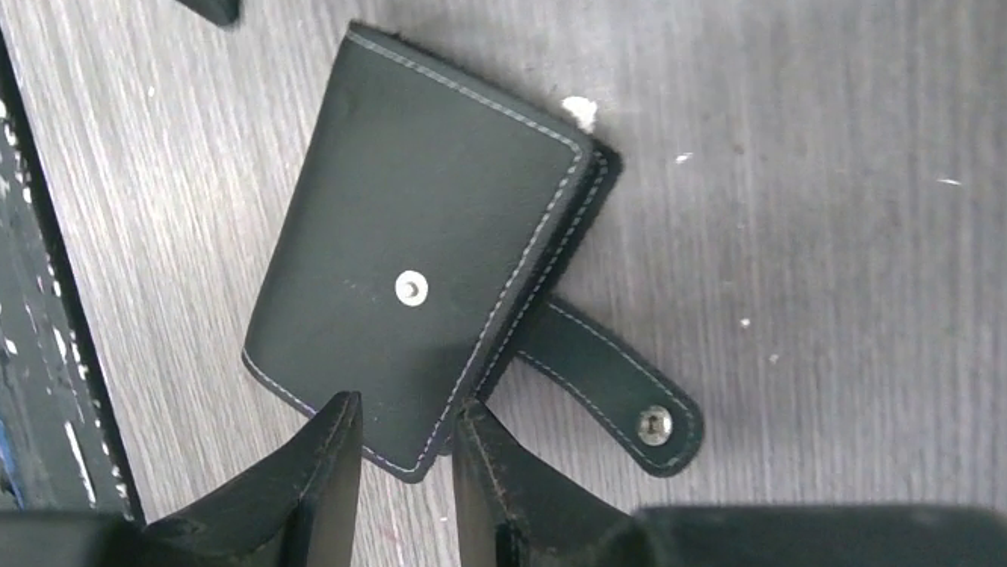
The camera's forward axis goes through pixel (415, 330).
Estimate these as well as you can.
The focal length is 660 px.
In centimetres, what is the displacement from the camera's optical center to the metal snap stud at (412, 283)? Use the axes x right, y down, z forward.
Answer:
-0.1, -1.2, 16.7
